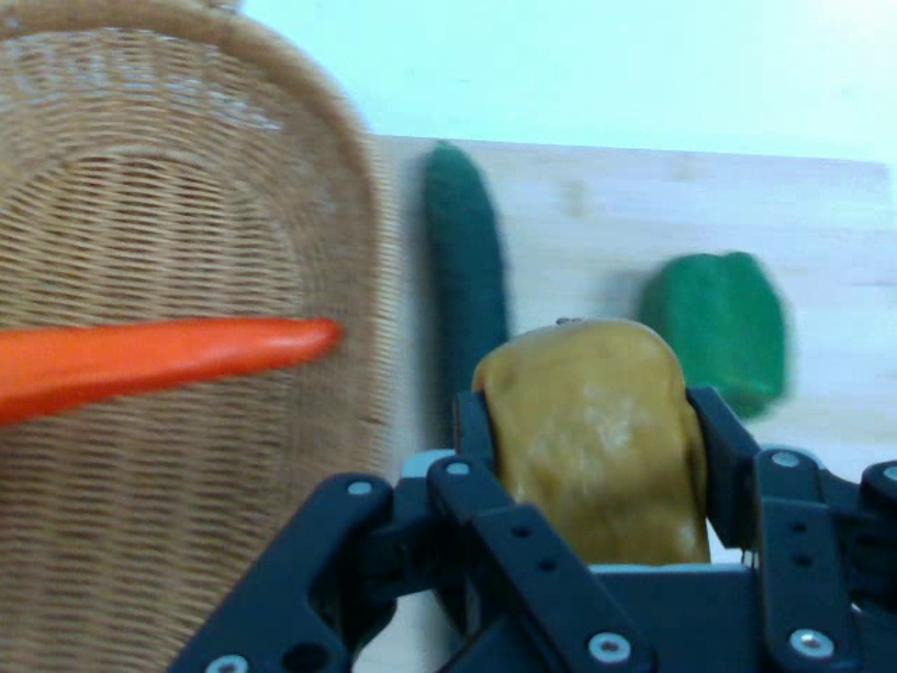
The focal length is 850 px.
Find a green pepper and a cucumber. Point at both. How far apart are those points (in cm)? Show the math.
Green pepper: pixel (715, 324), depth ≈ 38.6 cm
Cucumber: pixel (466, 268), depth ≈ 40.7 cm
Difference in the image plane ≈ 11.6 cm
Depth difference = 40.7 - 38.6 = 2.1 cm
Total distance = sqrt(difference in the image plane^2 + depth difference^2) = sqrt(11.6^2 + 2.1^2) = 11.8 cm
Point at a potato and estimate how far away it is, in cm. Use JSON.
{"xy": [601, 443], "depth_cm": 16.4}
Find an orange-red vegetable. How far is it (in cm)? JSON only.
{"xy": [154, 363], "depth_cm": 36.8}
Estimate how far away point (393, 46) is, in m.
0.490
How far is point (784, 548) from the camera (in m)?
0.108
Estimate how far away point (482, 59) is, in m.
0.495
